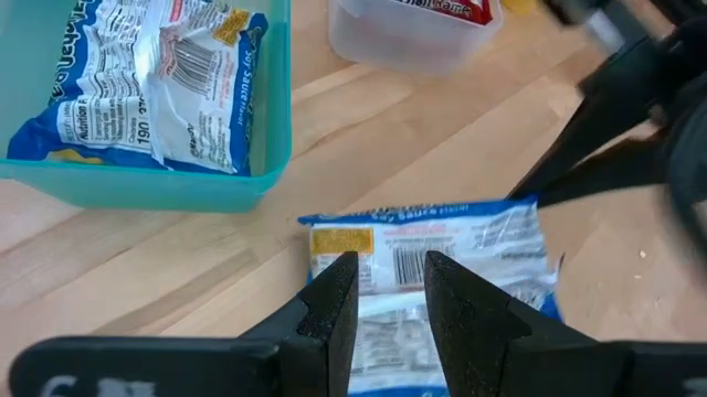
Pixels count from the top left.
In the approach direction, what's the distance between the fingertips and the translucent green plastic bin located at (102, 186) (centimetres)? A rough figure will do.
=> 6 cm.
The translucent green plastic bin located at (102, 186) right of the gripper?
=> No.
